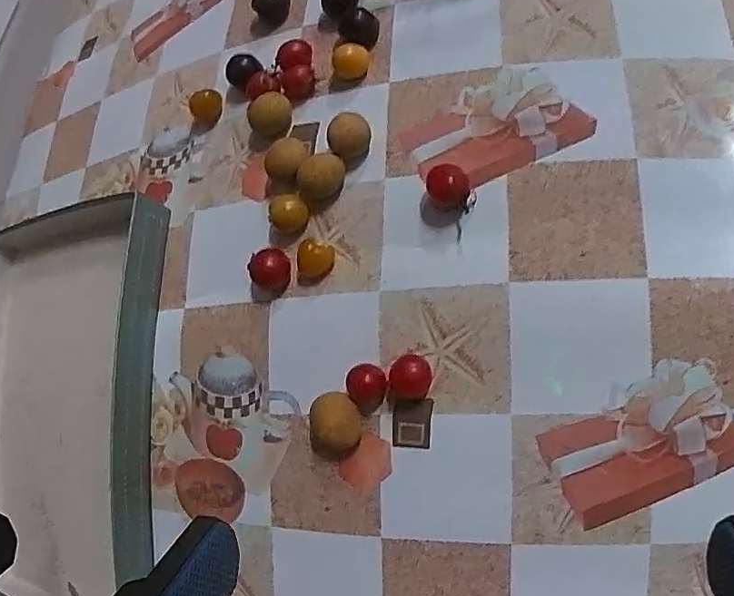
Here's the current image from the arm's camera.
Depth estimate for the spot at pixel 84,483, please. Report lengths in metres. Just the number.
0.347
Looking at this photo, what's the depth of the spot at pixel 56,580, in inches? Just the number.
13.8
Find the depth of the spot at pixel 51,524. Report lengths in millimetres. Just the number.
357
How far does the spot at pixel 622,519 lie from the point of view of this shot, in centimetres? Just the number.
22.2
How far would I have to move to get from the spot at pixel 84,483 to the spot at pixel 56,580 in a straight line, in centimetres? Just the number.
9.6
